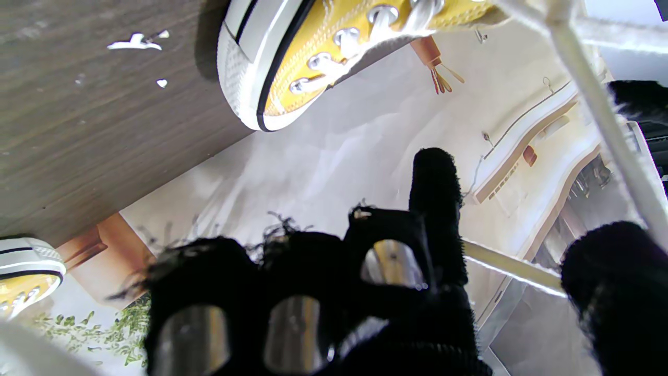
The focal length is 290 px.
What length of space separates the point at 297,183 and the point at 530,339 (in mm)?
587

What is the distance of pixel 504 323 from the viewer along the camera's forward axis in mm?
564

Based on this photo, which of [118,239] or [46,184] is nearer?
[46,184]

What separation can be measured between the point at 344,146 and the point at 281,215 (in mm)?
161

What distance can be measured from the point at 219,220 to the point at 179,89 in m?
0.279

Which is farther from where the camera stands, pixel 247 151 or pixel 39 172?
pixel 247 151

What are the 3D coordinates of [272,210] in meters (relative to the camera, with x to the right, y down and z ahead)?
(-0.091, 0.028, 0.439)

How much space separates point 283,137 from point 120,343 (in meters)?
0.348

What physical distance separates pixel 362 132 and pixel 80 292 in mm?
458

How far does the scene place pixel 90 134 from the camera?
144 millimetres

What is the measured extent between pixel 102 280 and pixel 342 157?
14.71 inches

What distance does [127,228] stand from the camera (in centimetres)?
36.3

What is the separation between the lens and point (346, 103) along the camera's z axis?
0.503 metres

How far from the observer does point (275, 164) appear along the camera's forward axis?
44.4cm

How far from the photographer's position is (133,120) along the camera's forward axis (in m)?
0.158

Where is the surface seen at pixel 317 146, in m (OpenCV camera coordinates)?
(-0.024, -0.077, 0.475)

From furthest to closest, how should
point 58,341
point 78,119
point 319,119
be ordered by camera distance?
point 319,119, point 58,341, point 78,119

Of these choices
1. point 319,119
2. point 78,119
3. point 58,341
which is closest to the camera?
point 78,119

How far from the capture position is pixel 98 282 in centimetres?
34.5

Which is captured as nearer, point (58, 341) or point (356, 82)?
point (58, 341)

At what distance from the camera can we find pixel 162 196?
1.253ft

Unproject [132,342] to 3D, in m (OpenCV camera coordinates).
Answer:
(-0.251, 0.189, 0.356)

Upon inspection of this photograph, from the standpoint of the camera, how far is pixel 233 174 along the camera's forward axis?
0.420 metres
